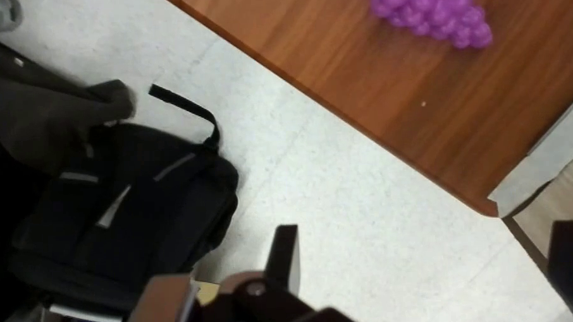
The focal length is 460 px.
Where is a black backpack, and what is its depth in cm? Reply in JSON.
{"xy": [128, 220], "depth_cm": 82.6}
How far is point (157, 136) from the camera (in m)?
1.027
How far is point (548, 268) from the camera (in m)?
0.165
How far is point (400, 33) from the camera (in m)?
0.266
